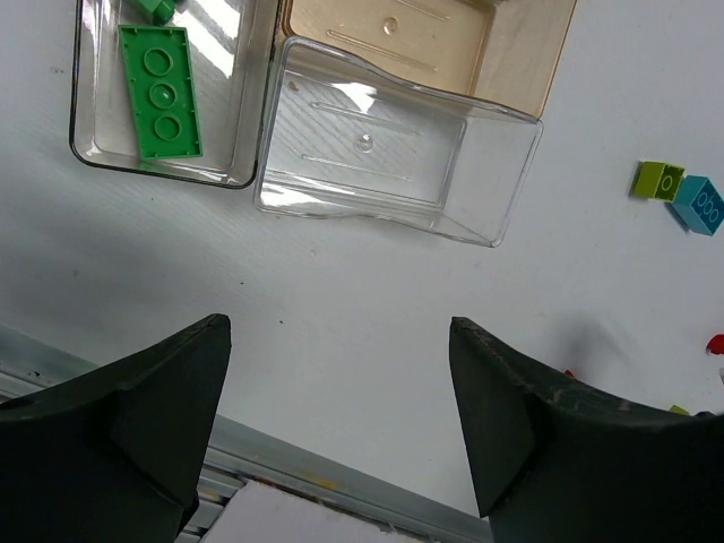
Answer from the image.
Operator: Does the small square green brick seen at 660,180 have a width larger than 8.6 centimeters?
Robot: No.
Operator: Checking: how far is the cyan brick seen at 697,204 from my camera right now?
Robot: 42.4 centimeters.
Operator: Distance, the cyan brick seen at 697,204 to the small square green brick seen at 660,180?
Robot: 7.1 centimeters.
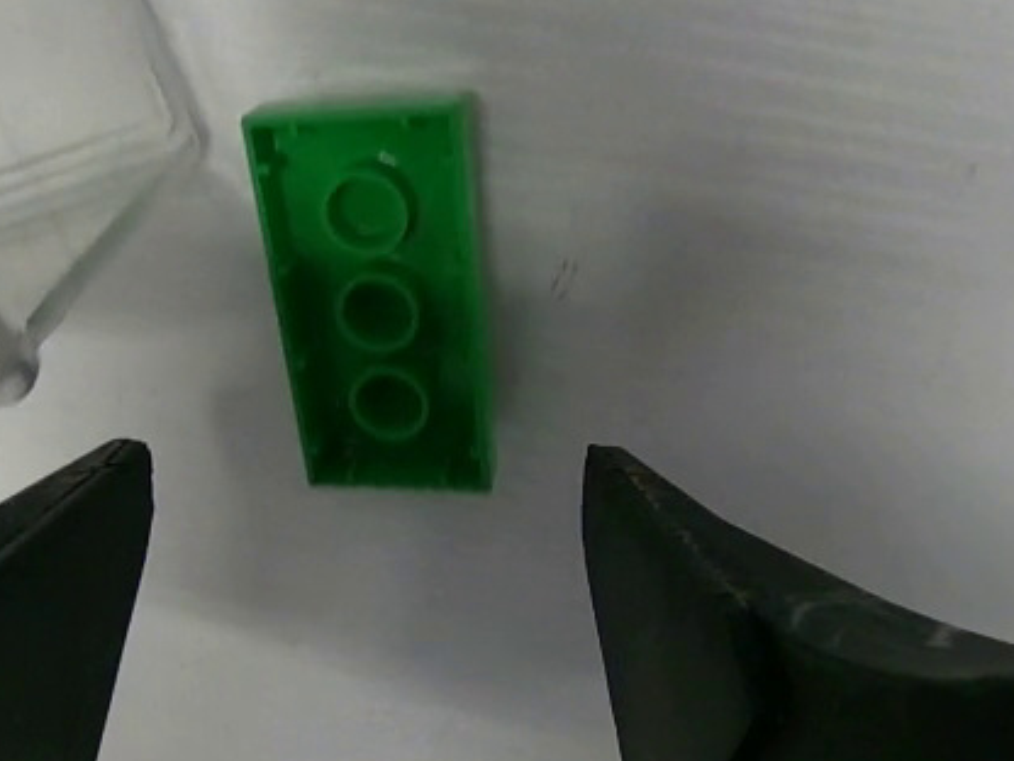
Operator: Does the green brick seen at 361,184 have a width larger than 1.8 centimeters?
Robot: Yes.
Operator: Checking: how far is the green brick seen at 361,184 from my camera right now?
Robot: 14.1 centimeters.
